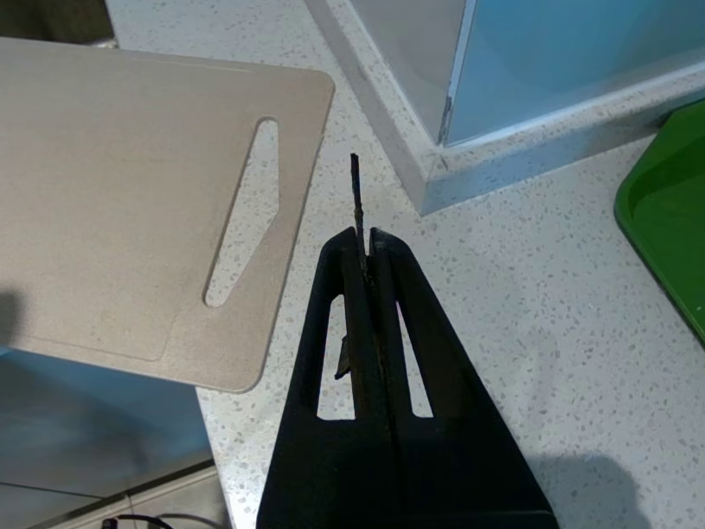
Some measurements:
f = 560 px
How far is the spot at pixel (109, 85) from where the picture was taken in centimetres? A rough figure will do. Somewhere near 41 centimetres.
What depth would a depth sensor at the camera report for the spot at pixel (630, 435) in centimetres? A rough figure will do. It's about 32 centimetres away.
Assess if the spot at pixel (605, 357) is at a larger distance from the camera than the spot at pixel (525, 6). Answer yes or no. yes
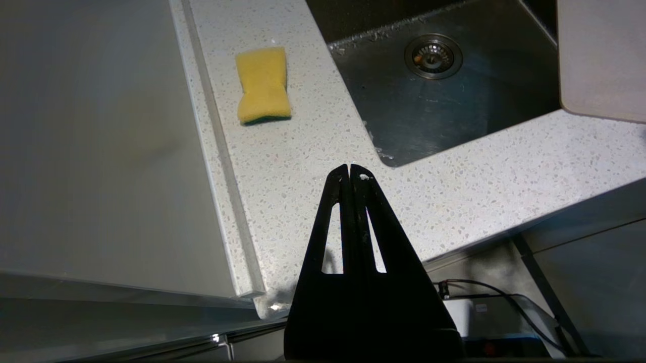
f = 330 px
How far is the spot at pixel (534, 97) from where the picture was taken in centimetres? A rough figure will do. Somewhere near 62 centimetres.
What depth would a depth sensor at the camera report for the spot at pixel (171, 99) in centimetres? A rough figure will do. It's about 28 centimetres away.
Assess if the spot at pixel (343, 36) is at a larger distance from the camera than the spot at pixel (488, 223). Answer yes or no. yes
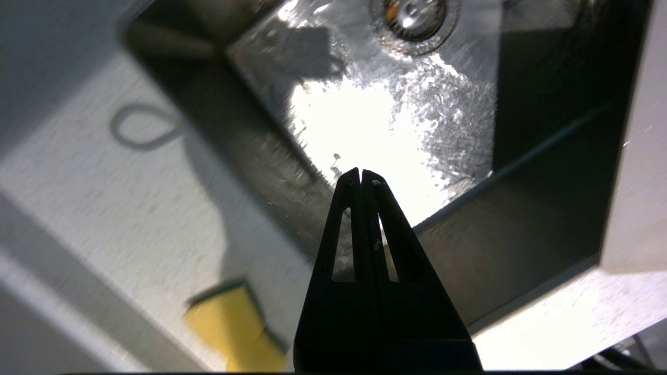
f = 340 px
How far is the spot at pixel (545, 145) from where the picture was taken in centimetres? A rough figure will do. Somewhere near 48 centimetres.
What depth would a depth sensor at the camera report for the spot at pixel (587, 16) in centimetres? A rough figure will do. It's about 44 centimetres away.
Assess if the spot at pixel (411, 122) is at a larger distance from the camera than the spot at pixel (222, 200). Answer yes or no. yes
